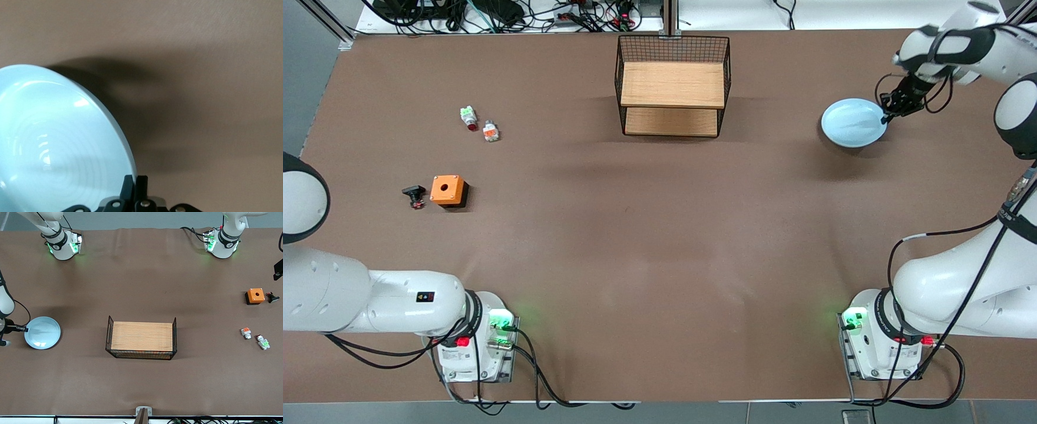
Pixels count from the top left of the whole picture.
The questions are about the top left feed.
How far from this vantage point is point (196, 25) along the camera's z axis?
17.5cm

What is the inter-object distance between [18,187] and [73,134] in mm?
80

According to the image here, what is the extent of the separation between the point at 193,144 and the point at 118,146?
0.084 metres

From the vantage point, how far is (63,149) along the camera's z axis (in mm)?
172

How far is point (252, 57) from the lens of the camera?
6.87 inches

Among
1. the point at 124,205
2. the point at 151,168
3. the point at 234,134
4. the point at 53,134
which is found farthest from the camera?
the point at 151,168

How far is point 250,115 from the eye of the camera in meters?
0.188

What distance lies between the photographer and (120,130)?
0.484ft

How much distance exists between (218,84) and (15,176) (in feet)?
0.643

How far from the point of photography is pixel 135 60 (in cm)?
19.2

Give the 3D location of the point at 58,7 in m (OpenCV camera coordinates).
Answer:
(-0.072, -0.086, 0.188)

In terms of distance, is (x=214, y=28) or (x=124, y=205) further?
(x=214, y=28)

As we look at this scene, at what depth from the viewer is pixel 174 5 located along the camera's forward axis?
173 mm

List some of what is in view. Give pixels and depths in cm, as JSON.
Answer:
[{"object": "plate", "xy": [44, 147], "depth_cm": 17.7}]

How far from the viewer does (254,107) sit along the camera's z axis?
18.6 cm

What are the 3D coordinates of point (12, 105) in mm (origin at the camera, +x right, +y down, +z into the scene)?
(-103, 0, 173)

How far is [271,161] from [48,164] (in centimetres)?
20.3
